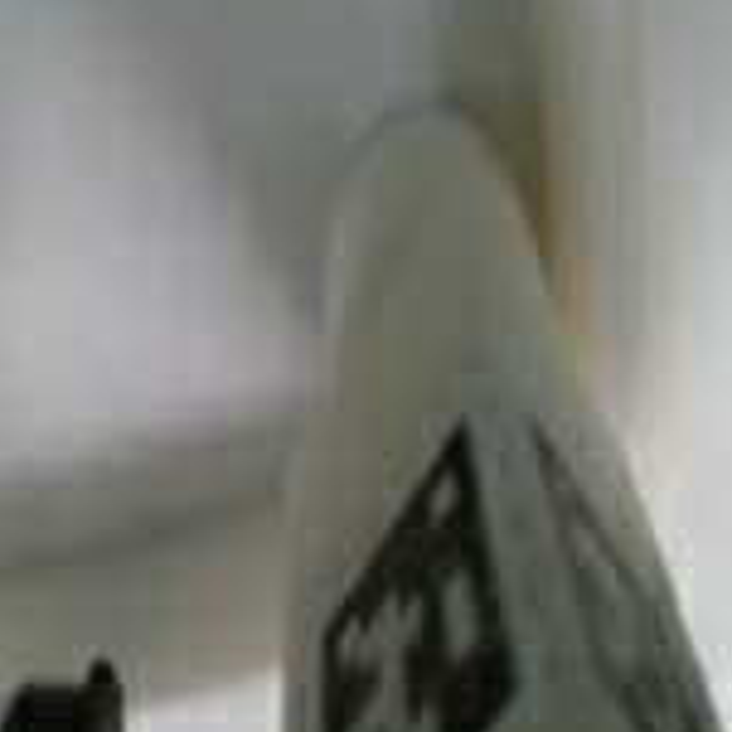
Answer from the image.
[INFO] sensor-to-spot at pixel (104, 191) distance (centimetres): 11.7
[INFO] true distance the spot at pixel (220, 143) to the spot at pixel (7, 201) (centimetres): 3.2
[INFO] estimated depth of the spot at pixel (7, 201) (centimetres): 11.7
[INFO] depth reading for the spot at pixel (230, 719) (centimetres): 11.9
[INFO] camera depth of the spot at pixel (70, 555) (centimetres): 13.4
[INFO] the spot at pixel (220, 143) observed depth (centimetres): 11.5
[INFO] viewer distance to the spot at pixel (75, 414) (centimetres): 12.7
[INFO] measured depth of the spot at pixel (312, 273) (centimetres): 12.1
